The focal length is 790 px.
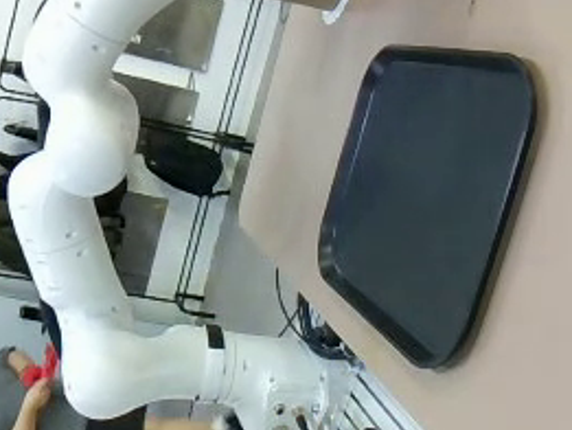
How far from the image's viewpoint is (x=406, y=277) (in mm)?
722

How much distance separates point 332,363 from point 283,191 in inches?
10.15

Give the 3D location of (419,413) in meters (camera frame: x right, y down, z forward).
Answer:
(0.113, 0.165, 0.646)

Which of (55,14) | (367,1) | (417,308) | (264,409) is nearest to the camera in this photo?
(417,308)

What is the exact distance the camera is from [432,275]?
67.7 cm

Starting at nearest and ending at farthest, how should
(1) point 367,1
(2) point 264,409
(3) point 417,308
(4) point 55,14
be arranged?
(3) point 417,308, (4) point 55,14, (1) point 367,1, (2) point 264,409

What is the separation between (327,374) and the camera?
1.133m

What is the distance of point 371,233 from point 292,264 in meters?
0.224

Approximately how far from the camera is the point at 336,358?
1128mm

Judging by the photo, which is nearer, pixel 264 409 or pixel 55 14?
pixel 55 14

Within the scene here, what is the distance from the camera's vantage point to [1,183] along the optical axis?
167.44 inches

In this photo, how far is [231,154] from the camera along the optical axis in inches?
181.00

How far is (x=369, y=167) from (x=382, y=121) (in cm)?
5.2

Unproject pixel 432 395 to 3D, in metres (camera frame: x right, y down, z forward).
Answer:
(0.122, 0.147, 0.633)

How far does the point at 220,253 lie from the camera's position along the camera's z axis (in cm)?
469.1

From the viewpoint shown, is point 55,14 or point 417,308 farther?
point 55,14

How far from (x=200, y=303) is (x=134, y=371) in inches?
148.10

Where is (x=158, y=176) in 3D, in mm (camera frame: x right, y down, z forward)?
(-689, -214, 4282)

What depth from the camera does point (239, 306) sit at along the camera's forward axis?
13.793 feet

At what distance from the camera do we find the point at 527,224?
56.5 centimetres

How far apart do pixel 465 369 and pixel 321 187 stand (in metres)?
0.414

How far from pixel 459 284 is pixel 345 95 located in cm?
39.6
